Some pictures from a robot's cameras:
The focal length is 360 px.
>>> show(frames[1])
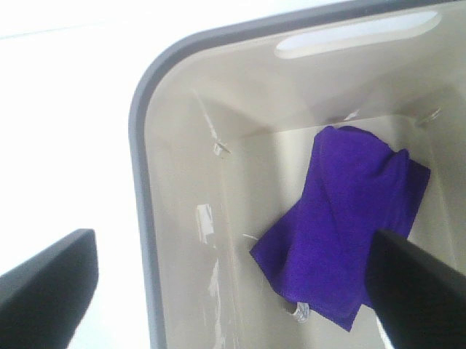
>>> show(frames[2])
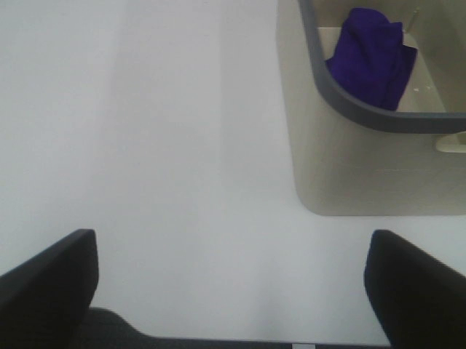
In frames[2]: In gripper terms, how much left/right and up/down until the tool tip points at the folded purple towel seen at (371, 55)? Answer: Right 181 mm, then up 33 mm.
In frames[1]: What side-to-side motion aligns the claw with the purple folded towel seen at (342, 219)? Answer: Right 102 mm.
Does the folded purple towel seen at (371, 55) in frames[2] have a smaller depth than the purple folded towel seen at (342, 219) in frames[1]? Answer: No.
